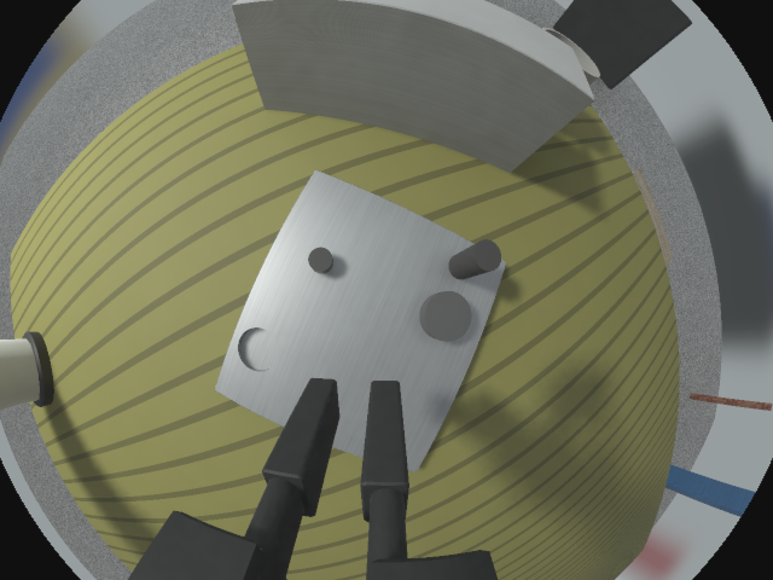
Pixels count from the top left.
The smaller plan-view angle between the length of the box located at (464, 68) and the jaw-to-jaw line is 13°.
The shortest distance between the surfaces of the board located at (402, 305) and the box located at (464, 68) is 2.1 inches.
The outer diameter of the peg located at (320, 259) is 0.5 inches.
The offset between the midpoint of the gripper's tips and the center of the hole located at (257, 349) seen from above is 2.3 inches.
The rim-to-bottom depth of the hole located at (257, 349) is 0.2 inches.
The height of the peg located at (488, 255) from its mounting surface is 1.4 inches.
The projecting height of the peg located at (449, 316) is 0.4 inches.
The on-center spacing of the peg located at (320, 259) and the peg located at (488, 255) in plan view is 3.3 inches.
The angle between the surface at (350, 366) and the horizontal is 0°.
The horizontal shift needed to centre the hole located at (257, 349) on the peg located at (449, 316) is 4.4 inches.
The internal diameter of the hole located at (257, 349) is 1.0 inches.
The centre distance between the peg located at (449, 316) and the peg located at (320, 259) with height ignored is 3.1 inches.
